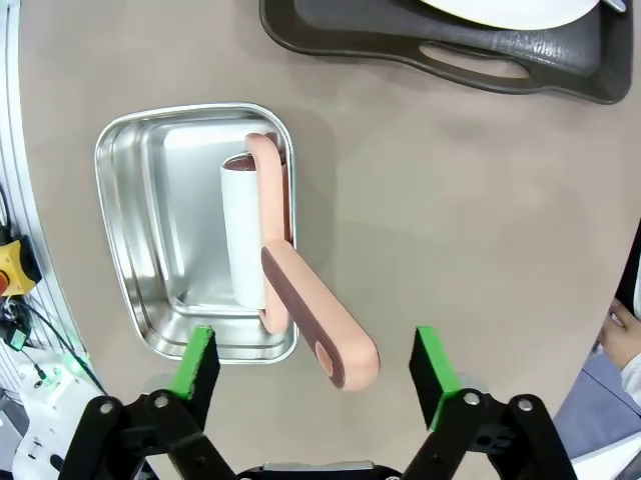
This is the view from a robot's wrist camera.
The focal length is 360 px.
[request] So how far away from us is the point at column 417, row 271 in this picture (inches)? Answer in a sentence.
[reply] In this image, the depth of the point at column 417, row 271 is roughly 11.5 inches.
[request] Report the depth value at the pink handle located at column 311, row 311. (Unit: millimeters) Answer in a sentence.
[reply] Looking through the camera, the pink handle located at column 311, row 311 is about 151 millimeters away.
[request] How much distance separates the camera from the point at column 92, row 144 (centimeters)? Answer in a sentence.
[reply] In camera coordinates, the point at column 92, row 144 has a depth of 24.1 centimeters.
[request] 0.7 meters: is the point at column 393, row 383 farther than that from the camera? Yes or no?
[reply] No
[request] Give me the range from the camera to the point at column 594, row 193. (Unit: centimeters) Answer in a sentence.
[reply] The estimated depth of the point at column 594, row 193 from the camera is 26.0 centimeters.
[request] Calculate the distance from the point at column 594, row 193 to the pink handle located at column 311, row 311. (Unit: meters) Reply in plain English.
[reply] Straight-line distance, the point at column 594, row 193 to the pink handle located at column 311, row 311: 0.282 meters.
